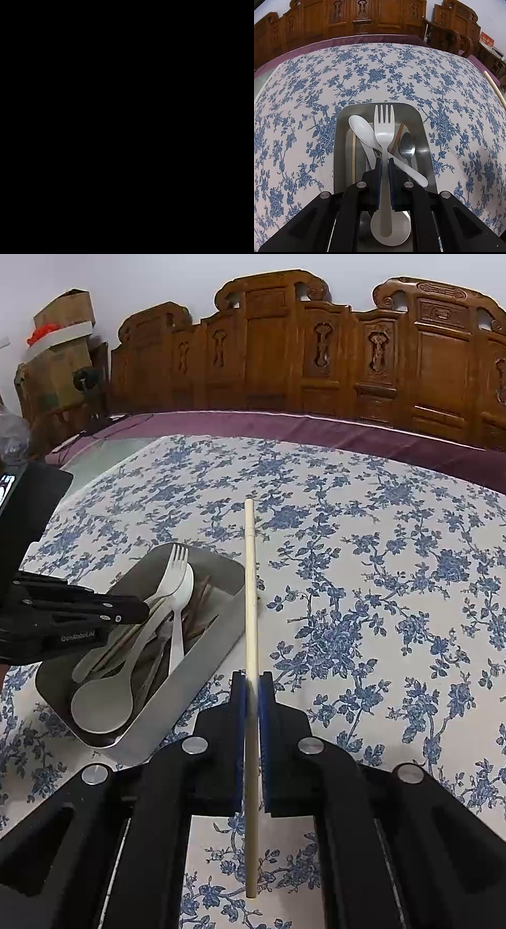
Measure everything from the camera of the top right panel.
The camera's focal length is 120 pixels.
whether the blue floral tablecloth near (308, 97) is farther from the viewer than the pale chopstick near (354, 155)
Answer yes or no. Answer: yes
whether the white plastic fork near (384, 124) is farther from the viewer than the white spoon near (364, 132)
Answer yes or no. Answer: no
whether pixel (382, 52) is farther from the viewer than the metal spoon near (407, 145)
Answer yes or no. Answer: yes
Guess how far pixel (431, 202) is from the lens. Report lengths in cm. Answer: 5.9 cm
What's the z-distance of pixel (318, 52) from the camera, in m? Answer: 0.398 m
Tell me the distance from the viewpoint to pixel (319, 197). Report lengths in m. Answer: 0.061 m
